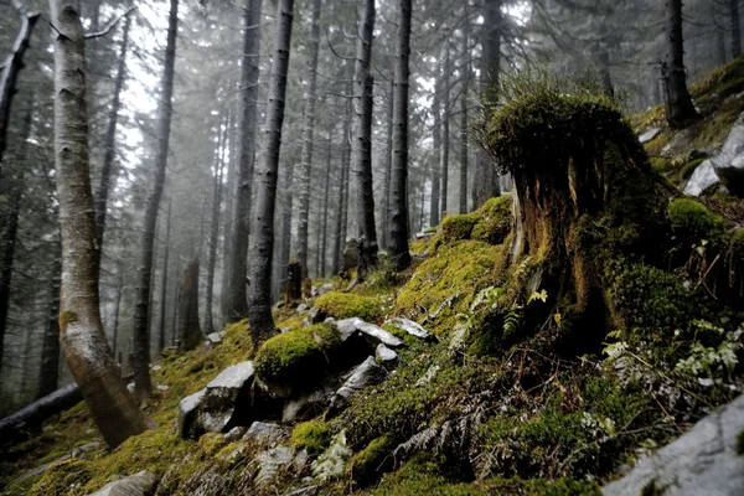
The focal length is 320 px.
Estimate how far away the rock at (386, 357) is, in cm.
313.3
